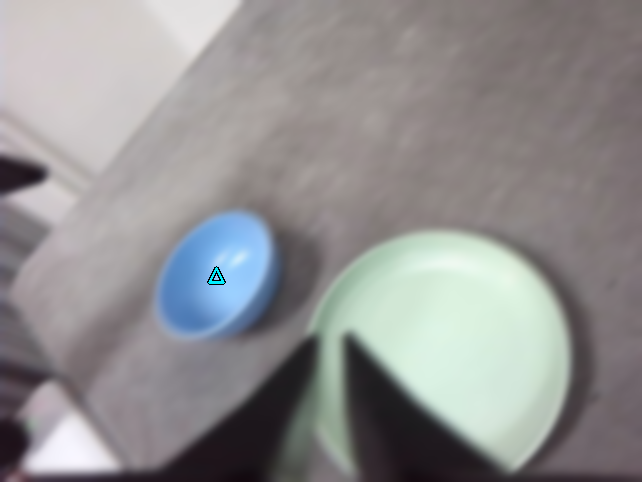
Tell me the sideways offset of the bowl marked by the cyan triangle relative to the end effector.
12.4 centimeters left
